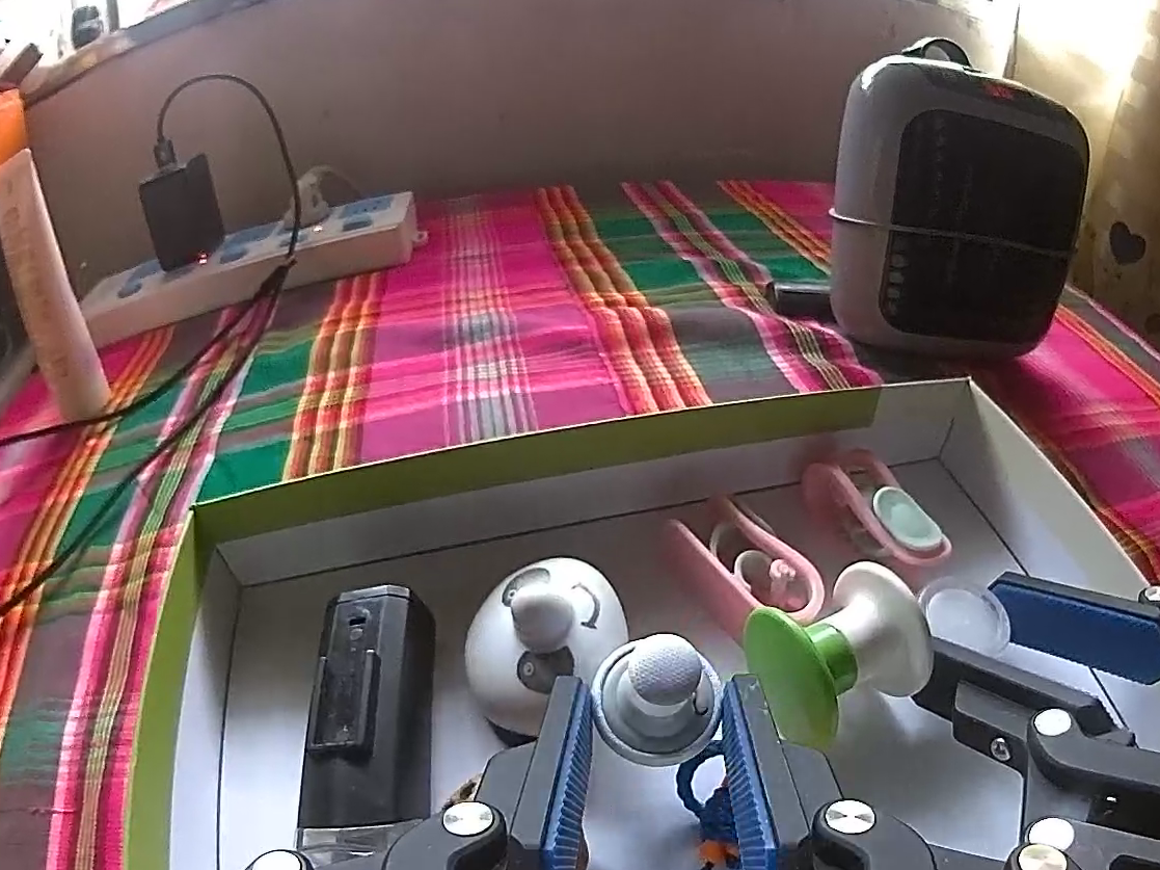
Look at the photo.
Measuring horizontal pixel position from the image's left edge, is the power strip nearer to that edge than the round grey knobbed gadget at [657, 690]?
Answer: Yes
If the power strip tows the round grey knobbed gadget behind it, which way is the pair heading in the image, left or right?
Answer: Left
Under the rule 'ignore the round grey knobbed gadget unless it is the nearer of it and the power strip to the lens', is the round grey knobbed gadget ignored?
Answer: No
